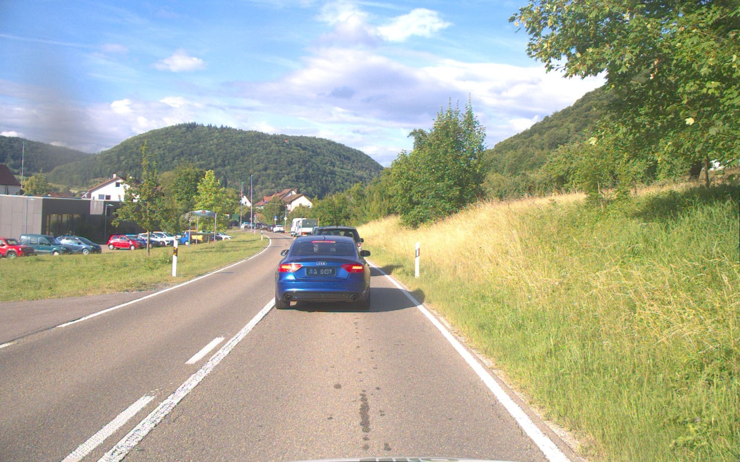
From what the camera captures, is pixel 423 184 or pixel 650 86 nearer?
pixel 650 86

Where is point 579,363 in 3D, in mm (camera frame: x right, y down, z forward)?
(1965, 1260, 6029)

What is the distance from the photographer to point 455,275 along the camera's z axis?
15.9m

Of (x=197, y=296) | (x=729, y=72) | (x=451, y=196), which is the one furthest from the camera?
(x=451, y=196)

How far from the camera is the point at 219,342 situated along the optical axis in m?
8.34

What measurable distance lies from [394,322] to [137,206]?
3424 cm

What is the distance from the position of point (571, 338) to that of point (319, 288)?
469 centimetres

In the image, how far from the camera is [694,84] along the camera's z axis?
31.9ft

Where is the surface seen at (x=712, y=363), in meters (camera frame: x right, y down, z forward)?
(3.24, 1.26, 6.00)

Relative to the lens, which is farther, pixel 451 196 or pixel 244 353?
pixel 451 196

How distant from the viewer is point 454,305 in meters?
11.6

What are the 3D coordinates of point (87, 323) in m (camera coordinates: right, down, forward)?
(-4.56, 1.46, 9.85)

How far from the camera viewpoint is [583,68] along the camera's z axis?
940cm

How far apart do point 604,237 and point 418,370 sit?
9973 mm

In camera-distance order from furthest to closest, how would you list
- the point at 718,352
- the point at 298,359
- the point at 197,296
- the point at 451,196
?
1. the point at 451,196
2. the point at 197,296
3. the point at 298,359
4. the point at 718,352

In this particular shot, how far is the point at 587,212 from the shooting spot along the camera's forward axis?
1960cm

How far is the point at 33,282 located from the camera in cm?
2243

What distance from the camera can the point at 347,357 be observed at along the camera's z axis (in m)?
7.43

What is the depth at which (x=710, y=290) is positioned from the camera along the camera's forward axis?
8934mm

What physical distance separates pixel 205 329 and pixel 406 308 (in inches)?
170

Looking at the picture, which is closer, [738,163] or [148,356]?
[148,356]

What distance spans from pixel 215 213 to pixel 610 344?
66160 mm

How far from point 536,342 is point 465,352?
0.98 meters
